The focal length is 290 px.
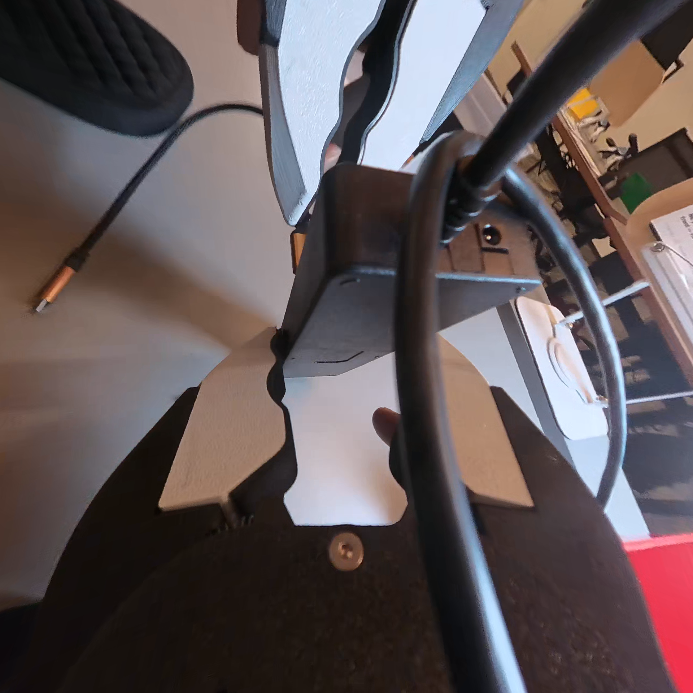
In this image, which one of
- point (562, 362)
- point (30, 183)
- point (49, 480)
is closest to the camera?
point (49, 480)

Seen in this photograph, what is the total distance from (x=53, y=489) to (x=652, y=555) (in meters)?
0.52

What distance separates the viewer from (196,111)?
0.858 feet

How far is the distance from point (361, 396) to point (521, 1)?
223mm

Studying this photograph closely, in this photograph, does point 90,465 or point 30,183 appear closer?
point 90,465

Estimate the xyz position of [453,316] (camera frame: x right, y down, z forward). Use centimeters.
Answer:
(2.9, -0.8, 7.8)

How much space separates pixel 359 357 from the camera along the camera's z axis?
13.6cm

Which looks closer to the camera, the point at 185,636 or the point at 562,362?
the point at 185,636

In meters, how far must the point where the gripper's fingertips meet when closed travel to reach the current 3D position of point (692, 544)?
0.43

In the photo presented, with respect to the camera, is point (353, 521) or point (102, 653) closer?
point (102, 653)

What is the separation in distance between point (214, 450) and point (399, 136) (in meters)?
0.13

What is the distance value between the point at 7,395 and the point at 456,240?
0.677 feet

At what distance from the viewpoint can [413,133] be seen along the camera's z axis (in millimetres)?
115

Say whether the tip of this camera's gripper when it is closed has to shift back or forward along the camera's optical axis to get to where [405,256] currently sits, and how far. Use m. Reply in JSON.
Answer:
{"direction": "back", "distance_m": 0.094}

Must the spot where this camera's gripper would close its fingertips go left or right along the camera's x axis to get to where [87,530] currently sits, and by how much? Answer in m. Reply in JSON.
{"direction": "left", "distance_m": 0.049}

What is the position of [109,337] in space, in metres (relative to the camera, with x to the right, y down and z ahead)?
(-0.138, -0.005, 0.169)

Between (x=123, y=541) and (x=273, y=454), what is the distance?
3.1 cm

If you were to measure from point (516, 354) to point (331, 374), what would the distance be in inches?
13.09

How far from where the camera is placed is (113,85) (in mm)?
205

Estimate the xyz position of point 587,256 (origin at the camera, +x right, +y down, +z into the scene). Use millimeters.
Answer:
(2895, -1082, 3493)

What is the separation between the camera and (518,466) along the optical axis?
0.07 m

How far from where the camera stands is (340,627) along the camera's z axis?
0.04 meters

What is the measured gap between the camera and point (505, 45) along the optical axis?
417.2cm

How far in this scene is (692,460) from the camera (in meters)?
1.38

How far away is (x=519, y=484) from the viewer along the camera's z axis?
6.4 cm

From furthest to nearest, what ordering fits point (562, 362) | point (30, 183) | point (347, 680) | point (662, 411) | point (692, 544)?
1. point (662, 411)
2. point (562, 362)
3. point (692, 544)
4. point (30, 183)
5. point (347, 680)

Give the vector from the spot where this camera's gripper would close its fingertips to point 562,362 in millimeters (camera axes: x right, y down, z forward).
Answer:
(338, 33, 310)
